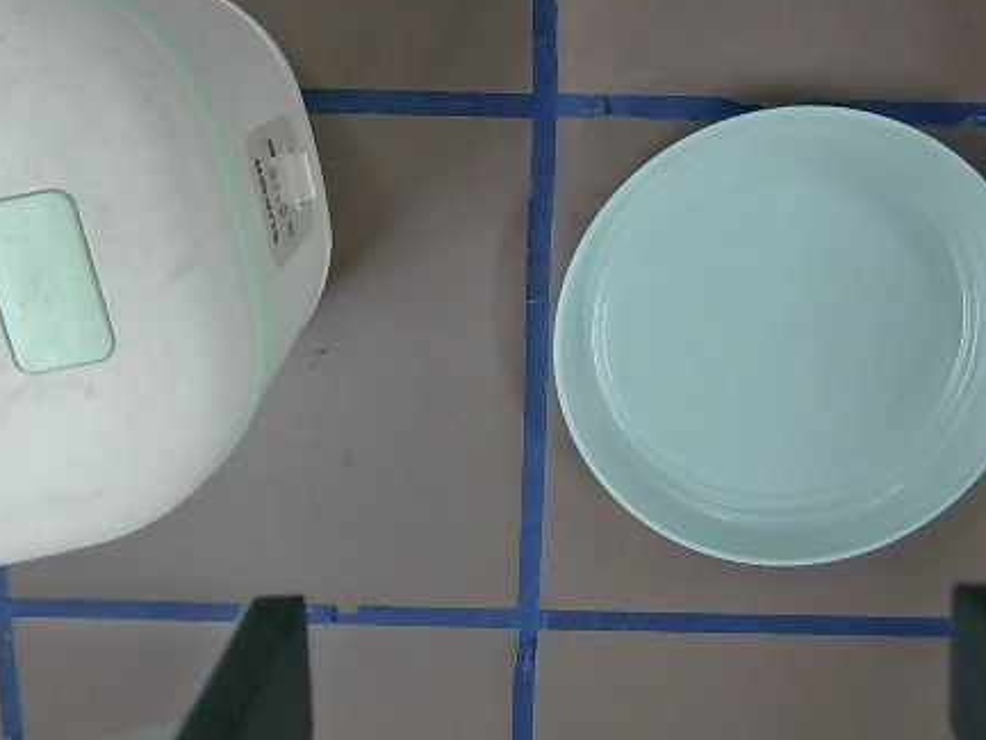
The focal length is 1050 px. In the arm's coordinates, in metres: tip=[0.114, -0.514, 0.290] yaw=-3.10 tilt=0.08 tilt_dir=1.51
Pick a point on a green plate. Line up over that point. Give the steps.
Green plate: at (795, 322)
Spot straight below the gripper: (581, 257)
Gap right in the picture ~ 0.093 m
Gap up in the picture ~ -0.034 m
Picture right, in the arm's axes = (cos(yaw), sin(yaw)) = (cos(-3.10), sin(-3.10)) = (-0.999, -0.042)
Picture up, in the arm's axes = (-sin(yaw), cos(yaw)) = (0.042, -0.999)
Move = gap right * picture right + gap up * picture up = 0.093 * (-0.999, -0.042) + (-0.034) * (0.042, -0.999) = (-0.094, 0.030) m
New position = tip + move = (0.114, -0.514) + (-0.094, 0.030) = (0.020, -0.484) m
Length of the move = sqrt((-0.094)**2 + 0.030**2) = 0.099 m
Lined up already (within 0.02 m)? 0.099 >= 0.02, so no
